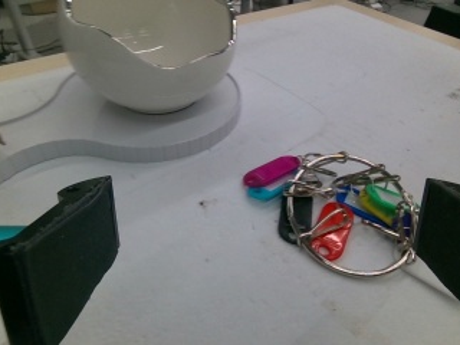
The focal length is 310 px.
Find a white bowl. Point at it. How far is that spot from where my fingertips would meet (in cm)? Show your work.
Where the fingertips would meet: pixel (261, 193), depth ≈ 11.4 cm
White bowl: pixel (150, 46), depth ≈ 29.3 cm
Forward = object depth - fingertip depth = 29.3 - 11.4 = 17.9 cm
Right of the fingertips ≈ -8.9 cm
Down from the fingertips ≈ -12.6 cm
Total distance = sqrt(forward^2 + right^2 + down^2) = sqrt(17.9^2 + (-8.9)^2 + (-12.6)^2) = 23.6 cm
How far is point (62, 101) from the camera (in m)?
0.270
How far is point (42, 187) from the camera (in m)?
0.220
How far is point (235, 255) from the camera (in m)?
0.193
